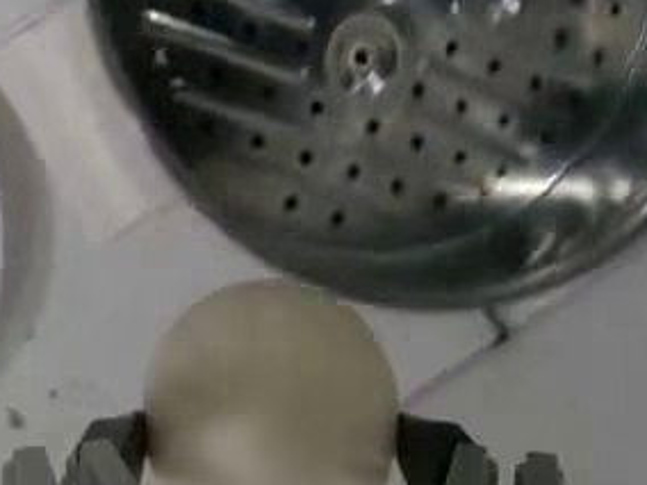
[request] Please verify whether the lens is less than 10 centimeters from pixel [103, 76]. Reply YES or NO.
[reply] NO
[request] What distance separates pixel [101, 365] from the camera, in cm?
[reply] 49.2 centimeters
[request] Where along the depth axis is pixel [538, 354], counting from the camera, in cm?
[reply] 59.1 centimeters
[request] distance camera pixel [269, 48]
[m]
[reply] 0.338 meters
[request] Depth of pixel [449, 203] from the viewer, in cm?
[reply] 37.4 centimeters
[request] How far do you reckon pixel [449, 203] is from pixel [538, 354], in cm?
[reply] 26.2 centimeters
